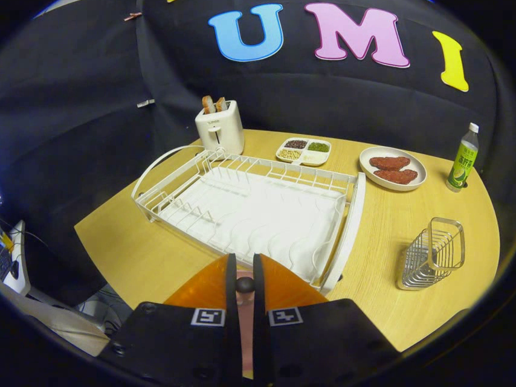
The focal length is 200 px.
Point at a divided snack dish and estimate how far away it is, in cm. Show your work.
Position in the image: (304, 151)
Endpoints: (278, 148), (329, 154)
Apparent size = √((329 − 278)² + (154 − 148)²) = 51 px
Physical size ≈ 15.1 cm
Depth = focal length × physical size / apparent size = 200 × 15.1 / 51 = 59.2 cm
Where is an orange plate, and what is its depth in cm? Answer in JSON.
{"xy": [208, 290], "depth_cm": 8.8}
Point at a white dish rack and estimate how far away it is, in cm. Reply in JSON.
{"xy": [254, 212], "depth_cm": 37.9}
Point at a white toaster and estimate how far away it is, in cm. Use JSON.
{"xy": [219, 126], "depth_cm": 51.9}
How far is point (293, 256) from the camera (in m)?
0.278
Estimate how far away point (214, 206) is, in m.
0.411
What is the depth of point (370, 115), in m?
0.572
